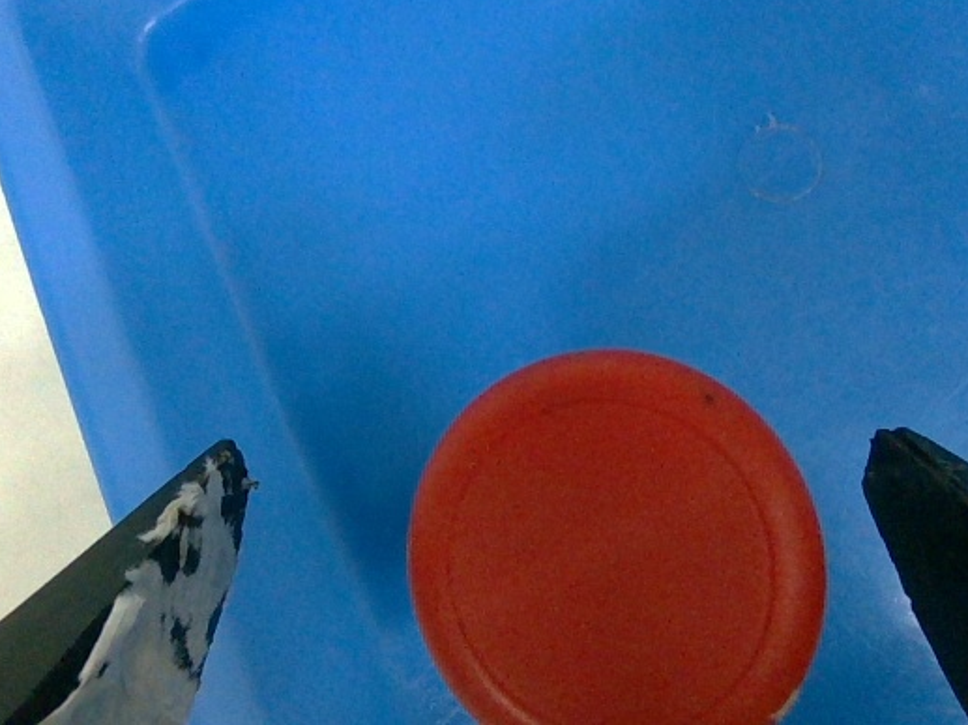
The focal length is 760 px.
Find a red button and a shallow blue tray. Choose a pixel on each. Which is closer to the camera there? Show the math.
Red button: pixel (618, 551), depth ≈ 7.0 cm
Shallow blue tray: pixel (373, 117), depth ≈ 16.6 cm
Comparison: 7.0 < 16.6
Answer: red button
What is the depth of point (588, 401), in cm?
7.4
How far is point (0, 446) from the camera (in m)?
0.16
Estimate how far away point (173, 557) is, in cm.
7.9
